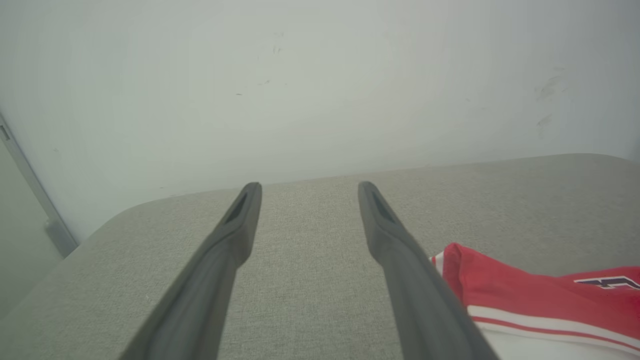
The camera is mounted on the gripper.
In this image, the depth of the spot at pixel (107,249) is roughly 354 millimeters.
Seen from the camera, the spot at pixel (80,137) lies at a depth of 603 millimeters.
The spot at pixel (385,12) is at a depth of 547 millimeters.
